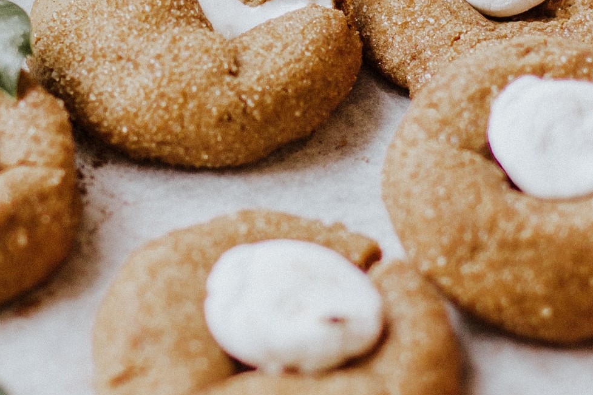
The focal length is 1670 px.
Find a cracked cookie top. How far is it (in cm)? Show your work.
Position in the image: (179, 52)
Opposite edges: (30, 59), (359, 38)
Apparent size = √((359 − 30)² + (59 − 38)²) = 330 px
Actual size ≈ 7.6 cm
Depth = focal length × actual size ÷ apparent size = 1670 × 7.6 ÷ 330 = 38.5 cm
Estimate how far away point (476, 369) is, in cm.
34.5
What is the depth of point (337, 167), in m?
0.387
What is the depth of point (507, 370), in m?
0.345
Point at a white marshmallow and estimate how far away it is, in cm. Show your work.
Position in the image: (292, 307)
Opposite edges: (208, 293), (383, 321)
Apparent size = √((383 − 208)² + (321 − 293)²) = 177 px
Actual size ≈ 3.5 cm
Depth = focal length × actual size ÷ apparent size = 1670 × 3.5 ÷ 177 = 33.0 cm
